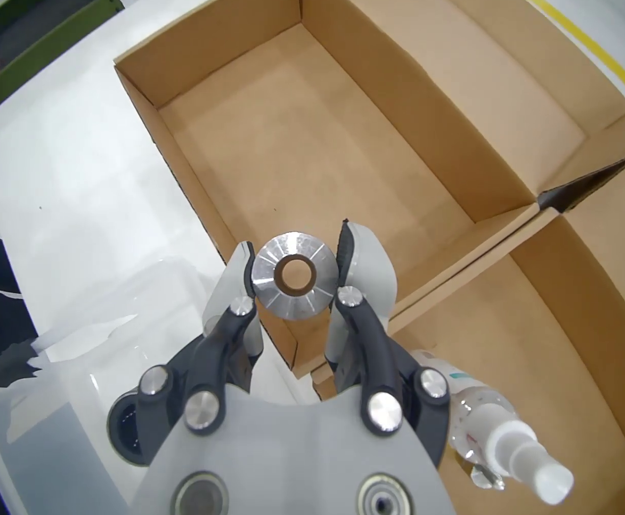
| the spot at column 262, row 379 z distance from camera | 22.4 cm |
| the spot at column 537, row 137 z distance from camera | 19.0 cm |
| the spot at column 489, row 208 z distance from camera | 20.4 cm |
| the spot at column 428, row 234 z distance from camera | 23.1 cm |
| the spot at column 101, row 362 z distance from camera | 23.0 cm |
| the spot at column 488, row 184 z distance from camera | 19.1 cm |
